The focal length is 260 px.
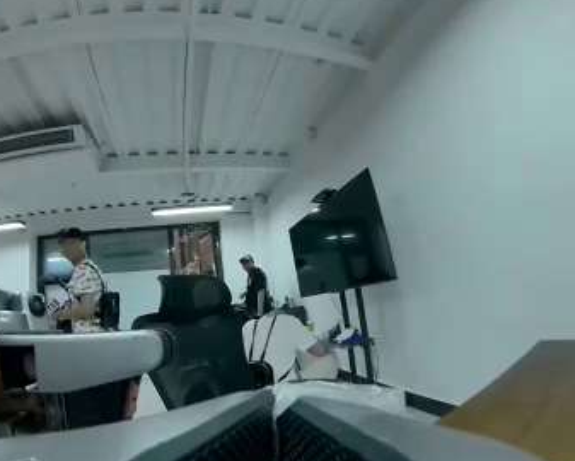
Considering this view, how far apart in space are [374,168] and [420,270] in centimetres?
85.7

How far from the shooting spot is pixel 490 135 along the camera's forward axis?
1115 mm

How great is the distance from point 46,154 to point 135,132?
34.67 inches

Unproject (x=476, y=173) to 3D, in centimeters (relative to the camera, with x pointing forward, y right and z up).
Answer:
(120.8, 100.5, 32.2)

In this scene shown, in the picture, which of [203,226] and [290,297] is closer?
[290,297]

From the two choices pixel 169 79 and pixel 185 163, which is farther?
pixel 185 163

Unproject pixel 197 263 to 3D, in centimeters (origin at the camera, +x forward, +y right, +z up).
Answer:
(407.2, -149.3, -53.6)

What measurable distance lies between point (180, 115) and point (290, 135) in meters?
1.261

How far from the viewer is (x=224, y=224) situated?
14.018 ft

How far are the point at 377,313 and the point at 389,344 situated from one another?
0.262m

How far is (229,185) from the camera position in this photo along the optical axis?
12.715ft

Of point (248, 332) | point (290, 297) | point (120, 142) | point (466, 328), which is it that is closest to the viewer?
point (466, 328)

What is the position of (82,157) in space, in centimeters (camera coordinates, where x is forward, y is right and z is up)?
(213.3, -202.4, 77.4)

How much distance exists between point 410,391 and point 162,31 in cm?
291.7

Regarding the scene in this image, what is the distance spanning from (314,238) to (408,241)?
2.375 ft

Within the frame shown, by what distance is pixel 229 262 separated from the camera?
4152 mm

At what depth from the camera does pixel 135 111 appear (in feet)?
6.789

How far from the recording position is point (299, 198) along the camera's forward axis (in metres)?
3.203

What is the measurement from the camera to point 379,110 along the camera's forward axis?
1857mm

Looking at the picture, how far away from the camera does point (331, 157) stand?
2.513 metres

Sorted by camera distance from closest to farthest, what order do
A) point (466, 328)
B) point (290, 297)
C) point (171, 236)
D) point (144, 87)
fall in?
point (466, 328) < point (144, 87) < point (290, 297) < point (171, 236)

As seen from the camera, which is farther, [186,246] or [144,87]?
[186,246]

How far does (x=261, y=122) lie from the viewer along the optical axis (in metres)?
2.651
